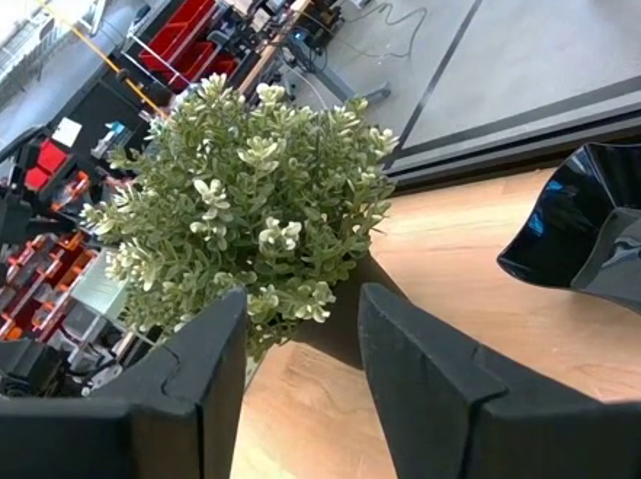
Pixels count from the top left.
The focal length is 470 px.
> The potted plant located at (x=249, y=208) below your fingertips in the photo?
No.
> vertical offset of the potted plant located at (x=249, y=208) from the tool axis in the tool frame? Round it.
It's 1 in down.
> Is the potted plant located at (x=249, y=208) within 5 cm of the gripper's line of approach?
yes
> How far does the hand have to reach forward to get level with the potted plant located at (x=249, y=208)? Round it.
Still 5 in.
